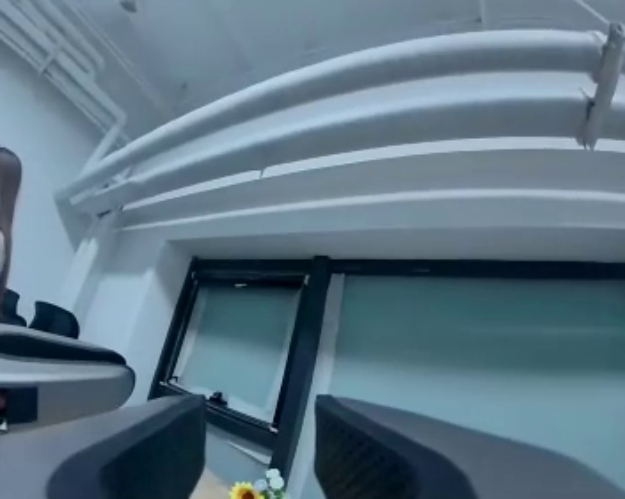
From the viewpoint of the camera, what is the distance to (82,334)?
4.540 ft

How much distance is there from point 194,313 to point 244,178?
925 mm

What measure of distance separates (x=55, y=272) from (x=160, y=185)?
1283 mm

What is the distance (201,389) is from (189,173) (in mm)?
1192

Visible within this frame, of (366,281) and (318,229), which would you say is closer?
(318,229)

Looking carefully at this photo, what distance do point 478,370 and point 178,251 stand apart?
172.1 cm

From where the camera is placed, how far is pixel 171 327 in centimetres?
148.6

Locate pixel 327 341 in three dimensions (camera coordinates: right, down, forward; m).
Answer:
(0.079, 0.433, 1.234)

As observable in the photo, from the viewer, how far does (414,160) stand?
96.9cm

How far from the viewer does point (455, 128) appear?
2.601ft

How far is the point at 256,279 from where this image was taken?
1455mm

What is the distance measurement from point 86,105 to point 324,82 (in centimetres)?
216.1

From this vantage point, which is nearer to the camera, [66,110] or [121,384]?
[121,384]

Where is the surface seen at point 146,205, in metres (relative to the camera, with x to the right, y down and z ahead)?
(-1.098, -0.313, 1.566)

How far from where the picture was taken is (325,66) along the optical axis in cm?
71.2

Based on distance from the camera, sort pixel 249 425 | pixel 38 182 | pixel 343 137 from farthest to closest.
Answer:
1. pixel 38 182
2. pixel 249 425
3. pixel 343 137

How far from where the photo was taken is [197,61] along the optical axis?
6.149 ft

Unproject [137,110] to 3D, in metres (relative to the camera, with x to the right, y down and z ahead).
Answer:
(-1.593, -1.353, 2.043)

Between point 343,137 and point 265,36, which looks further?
point 265,36

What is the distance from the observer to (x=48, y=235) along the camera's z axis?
1.458 metres

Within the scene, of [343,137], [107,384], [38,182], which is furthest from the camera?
[38,182]

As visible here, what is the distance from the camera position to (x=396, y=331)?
1162 millimetres

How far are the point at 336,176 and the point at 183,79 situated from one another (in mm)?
1974
